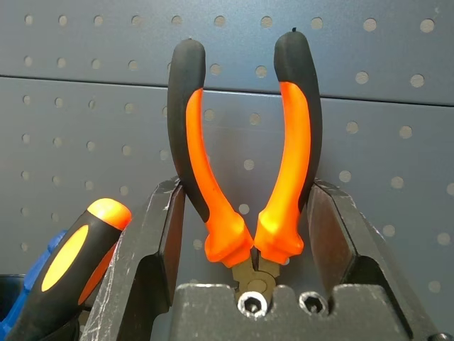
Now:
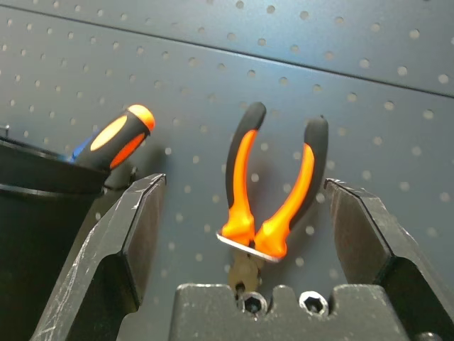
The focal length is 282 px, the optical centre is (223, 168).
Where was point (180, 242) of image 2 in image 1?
out of view
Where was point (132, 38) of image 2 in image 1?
[83, 91]
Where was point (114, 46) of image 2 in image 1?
[62, 104]
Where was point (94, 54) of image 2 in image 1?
[38, 118]
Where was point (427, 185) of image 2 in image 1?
out of view
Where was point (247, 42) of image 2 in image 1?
[243, 74]
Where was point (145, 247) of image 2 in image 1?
on the gripper
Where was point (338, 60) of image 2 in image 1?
[378, 81]
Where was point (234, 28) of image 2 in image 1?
[220, 57]
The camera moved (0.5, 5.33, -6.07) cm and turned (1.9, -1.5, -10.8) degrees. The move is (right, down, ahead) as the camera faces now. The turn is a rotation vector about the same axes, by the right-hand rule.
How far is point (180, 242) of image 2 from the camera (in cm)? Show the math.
Match in image 1: out of view, so can't triangulate
Estimated depth ≈ 22.7 cm
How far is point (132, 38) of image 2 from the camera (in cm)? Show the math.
Match in image 1: (83, 91)
Lens distortion: small
With the camera's turn undone = (83, 91) rotated by (-1.9, 1.5, 10.8) degrees = (109, 78)
Disparity in y = 78 − 38 = 40 px
Pixels from centre = 78 − 168 = -90 px
Depth = (focal length × move down − pixels from centre × move ahead) / disparity = (282 × 5.33 − (-90) × (-6.07)) / 40 = (1503.06 − 546.3) / 40 = 956.76 / 40 = 23.9 cm
